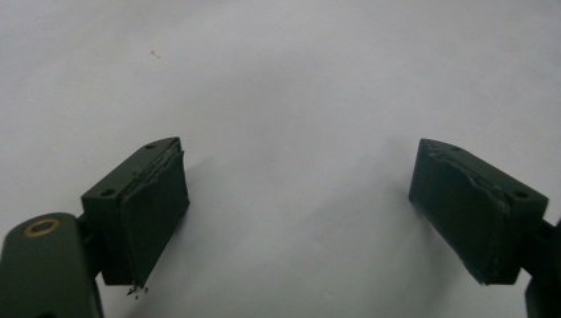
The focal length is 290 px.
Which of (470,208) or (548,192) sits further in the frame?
(548,192)

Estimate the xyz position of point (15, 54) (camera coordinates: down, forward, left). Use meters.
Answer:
(-0.045, 0.125, 0.115)

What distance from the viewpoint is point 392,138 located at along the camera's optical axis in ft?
0.364

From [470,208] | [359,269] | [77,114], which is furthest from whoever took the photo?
[77,114]

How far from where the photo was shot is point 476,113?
0.117 m

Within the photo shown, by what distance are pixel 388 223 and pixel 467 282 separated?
29 millimetres

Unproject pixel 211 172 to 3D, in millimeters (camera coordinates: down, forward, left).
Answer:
(5, 103, 25)

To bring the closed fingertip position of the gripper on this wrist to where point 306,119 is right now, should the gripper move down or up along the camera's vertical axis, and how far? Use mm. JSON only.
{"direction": "up", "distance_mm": 22}

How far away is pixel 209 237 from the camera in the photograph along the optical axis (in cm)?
9.4

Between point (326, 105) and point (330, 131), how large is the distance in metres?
0.012

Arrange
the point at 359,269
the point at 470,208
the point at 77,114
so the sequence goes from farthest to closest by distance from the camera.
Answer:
the point at 77,114
the point at 359,269
the point at 470,208

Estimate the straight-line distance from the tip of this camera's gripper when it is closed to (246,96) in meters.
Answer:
0.041

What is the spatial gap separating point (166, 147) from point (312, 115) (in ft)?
0.191

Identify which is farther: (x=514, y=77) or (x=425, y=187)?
(x=514, y=77)

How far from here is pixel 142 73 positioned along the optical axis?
122 mm

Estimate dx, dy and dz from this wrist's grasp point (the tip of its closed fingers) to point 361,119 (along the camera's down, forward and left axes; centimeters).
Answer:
(-2.2, 0.2, -2.2)

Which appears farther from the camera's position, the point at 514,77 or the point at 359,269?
the point at 514,77

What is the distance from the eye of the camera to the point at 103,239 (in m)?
0.061

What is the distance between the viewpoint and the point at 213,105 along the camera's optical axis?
4.56 inches

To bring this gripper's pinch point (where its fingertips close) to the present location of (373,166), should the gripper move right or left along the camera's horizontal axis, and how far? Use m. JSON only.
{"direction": "right", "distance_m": 0.024}

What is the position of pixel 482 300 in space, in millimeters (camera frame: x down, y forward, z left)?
(44, 87, -63)

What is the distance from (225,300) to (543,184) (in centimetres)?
11.9

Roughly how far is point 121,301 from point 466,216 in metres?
0.096

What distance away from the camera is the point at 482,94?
4.77 inches

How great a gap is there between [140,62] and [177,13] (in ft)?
0.110

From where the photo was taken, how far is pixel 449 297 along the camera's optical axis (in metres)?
0.088

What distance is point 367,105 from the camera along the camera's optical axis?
11.7 cm
